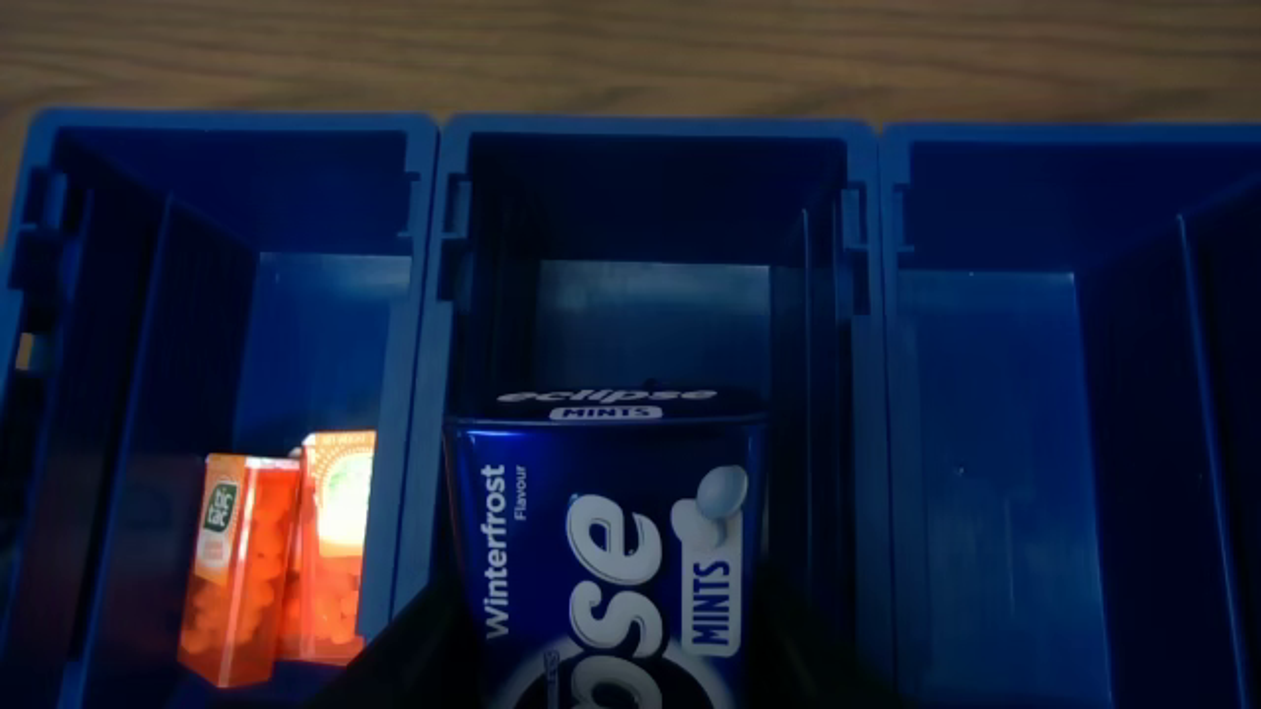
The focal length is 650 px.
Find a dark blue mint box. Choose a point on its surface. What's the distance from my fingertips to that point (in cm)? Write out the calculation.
Where the fingertips would meet: pixel (629, 559), depth: about 9.9 cm
Dark blue mint box: pixel (601, 572), depth: about 7.5 cm
Forward = object depth - fingertip depth = 7.5 - 9.9 = -2.4 cm
Right of the fingertips: about -0.3 cm
Down from the fingertips: about -0.6 cm
Distance = sqrt(forward^2 + right^2 + down^2) = sqrt((-2.4)^2 + (-0.3)^2 + (-0.6)^2) = 2.5 cm
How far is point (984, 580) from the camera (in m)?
0.204
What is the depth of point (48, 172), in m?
0.151
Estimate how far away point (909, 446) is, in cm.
13.2
